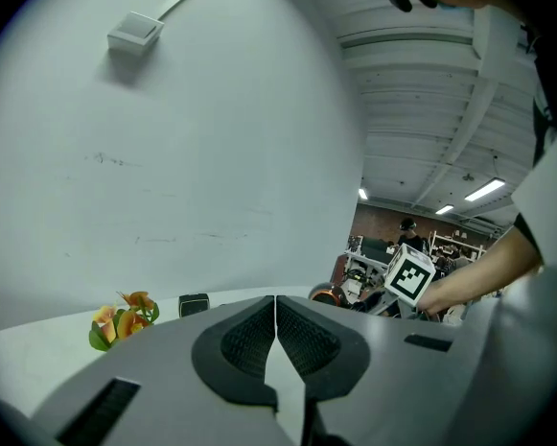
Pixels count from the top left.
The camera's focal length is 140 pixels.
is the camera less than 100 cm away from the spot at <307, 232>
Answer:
yes
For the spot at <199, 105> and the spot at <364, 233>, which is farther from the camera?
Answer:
The spot at <364, 233>.
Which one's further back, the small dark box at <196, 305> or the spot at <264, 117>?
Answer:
Farther: the spot at <264, 117>
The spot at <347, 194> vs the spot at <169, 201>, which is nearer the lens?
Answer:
I'd say the spot at <169, 201>.
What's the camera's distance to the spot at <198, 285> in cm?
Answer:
34.8 cm from the camera.
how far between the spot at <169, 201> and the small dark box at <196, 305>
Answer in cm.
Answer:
Close to 22.2 cm.
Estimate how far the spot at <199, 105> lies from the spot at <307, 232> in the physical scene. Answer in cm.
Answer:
Around 68.5 cm, point to point.
